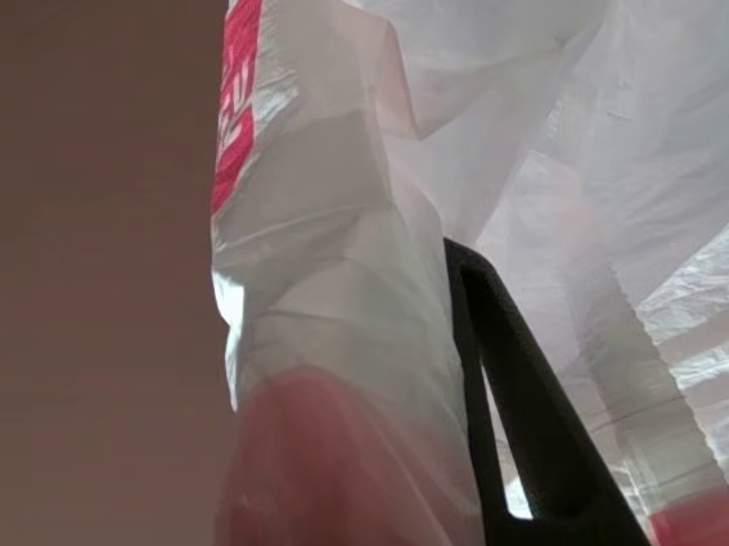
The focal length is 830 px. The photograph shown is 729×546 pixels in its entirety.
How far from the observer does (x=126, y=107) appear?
2.815 ft

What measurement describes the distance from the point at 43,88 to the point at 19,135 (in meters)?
0.055

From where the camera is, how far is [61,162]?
2.807 feet

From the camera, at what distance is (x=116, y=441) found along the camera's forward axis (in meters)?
0.814

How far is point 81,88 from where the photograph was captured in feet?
2.834

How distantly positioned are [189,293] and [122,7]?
0.309 m

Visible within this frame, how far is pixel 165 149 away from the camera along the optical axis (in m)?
0.850

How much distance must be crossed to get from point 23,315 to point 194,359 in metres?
0.183

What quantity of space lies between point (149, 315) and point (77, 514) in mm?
207

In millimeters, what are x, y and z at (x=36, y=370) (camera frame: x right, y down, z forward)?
(-329, 98, 830)

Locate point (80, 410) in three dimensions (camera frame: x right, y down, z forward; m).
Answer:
(-0.283, 0.137, 0.821)

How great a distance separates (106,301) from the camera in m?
0.833

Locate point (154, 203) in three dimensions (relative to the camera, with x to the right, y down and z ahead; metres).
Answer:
(-0.213, -0.069, 0.844)

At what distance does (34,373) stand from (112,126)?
26.2 cm

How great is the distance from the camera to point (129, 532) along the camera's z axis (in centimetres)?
80.1

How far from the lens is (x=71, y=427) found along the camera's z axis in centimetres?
82.0

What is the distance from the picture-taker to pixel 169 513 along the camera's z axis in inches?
31.53
